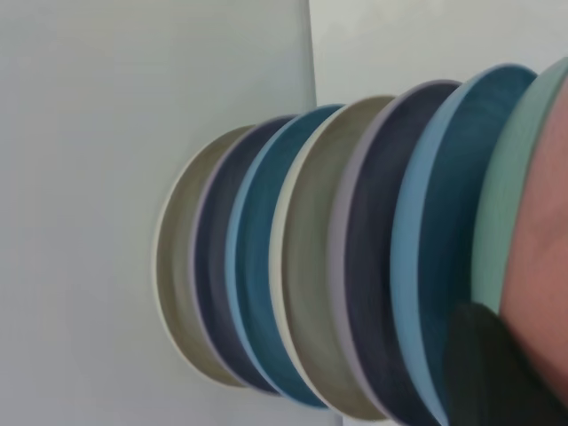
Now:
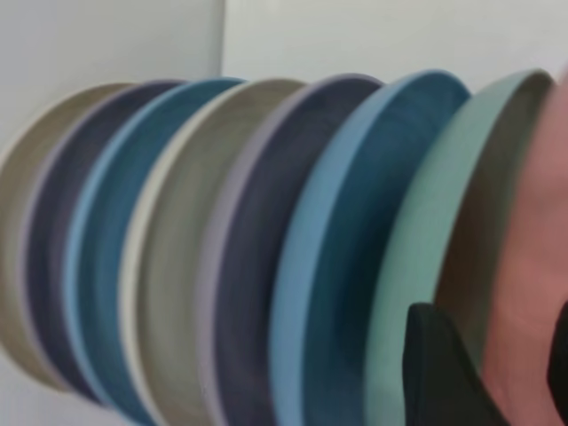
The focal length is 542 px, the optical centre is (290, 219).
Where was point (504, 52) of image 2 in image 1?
out of view
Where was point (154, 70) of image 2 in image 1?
[265, 108]
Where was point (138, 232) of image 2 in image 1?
[279, 240]
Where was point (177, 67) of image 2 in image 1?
[283, 101]
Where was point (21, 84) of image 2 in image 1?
[169, 142]
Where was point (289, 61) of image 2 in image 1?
[379, 75]
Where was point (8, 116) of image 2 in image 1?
[163, 169]
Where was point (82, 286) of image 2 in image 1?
[243, 289]
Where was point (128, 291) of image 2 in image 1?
[279, 287]
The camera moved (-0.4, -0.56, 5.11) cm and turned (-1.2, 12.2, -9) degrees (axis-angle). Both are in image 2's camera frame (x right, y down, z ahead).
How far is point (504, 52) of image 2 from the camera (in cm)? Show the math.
Match in image 1: out of view, so can't triangulate
Depth by eye ≈ 33.0 cm
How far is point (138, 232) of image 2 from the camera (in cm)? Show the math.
Match in image 1: (279, 240)
Lens distortion: small
Without the rotation = (279, 240) rotated by (1.2, -12.2, 9) degrees = (159, 218)
Shift in x = 159 - 138 = 21 px
Pixels from centre = 159 - 290 = -131 px
Depth = (focal length · move right - pixels from centre · move ahead) / shift = (542 · (-0.4) - (-131) · 5.11) / 21 = (-216.8 - (-669.41)) / 21 = 452.61 / 21 = 21.6 cm
